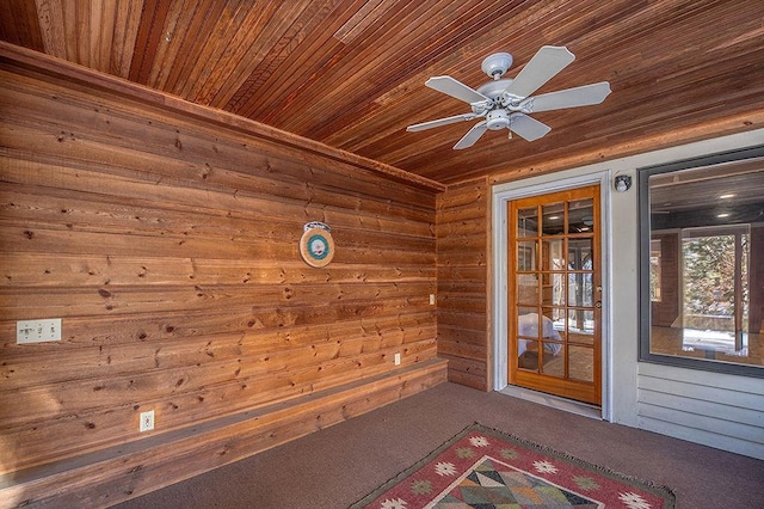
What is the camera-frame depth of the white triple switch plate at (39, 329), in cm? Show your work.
Opposite edges: (15, 333), (61, 329)
Physical size across the view ≈ 24.9 cm
Size in pixels = √((61 - 15)² + (333 - 329)²) = 46 px
Focal length ≈ 350 px
Distance = focal length · physical size / size in pixels = 350 · 24.9 / 46 = 189.5 cm
